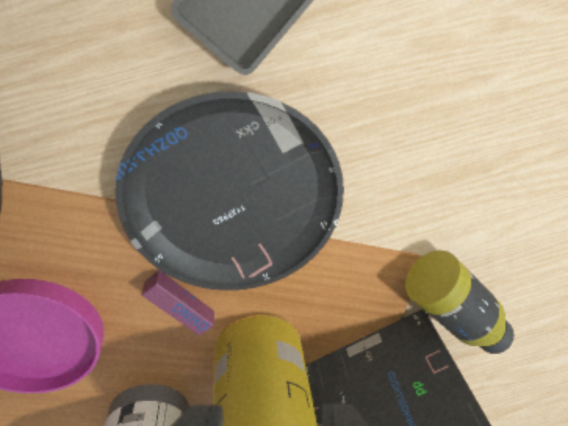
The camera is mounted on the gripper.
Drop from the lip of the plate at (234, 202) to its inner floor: 1.0 centimetres
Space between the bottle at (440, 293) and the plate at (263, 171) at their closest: 7.4 centimetres
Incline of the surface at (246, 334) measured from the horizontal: 90°
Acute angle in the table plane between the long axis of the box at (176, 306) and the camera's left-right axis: 51°
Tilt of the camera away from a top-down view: 31°
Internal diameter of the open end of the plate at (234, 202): 12.8 centimetres
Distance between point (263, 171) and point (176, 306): 11.0 centimetres
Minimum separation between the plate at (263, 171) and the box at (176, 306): 0.8 centimetres
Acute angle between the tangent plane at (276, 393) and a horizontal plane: 90°
